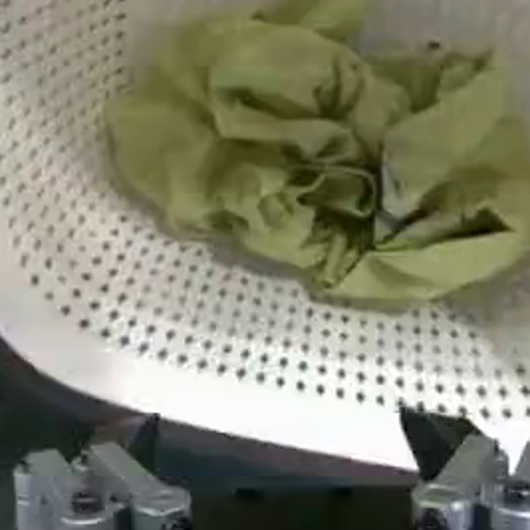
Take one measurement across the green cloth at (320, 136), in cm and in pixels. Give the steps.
Real span ≈ 30.4 cm
Edge pixels: (163, 49), (525, 251)
Apparent span = √((525 − 163)² + (251 − 49)²) = 415 px
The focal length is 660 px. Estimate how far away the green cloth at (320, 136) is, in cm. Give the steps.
Depth = focal length × real span ÷ apparent span = 660 × 30.4 ÷ 415 = 48.3 cm
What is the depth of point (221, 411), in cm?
39.4
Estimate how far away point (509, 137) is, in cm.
47.0
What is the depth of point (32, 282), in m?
0.416
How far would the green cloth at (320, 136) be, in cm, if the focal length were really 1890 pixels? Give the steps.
Depth = focal length × real span ÷ apparent span = 1890 × 30.4 ÷ 415 = 138.4 cm
